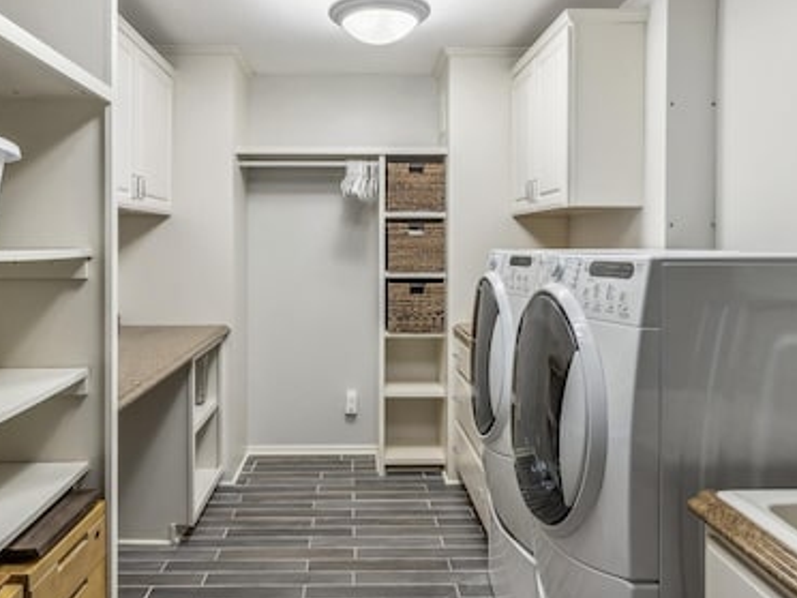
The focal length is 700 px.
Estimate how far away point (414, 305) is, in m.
3.830
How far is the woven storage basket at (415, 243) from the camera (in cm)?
383.2
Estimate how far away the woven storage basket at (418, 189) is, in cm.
382.8
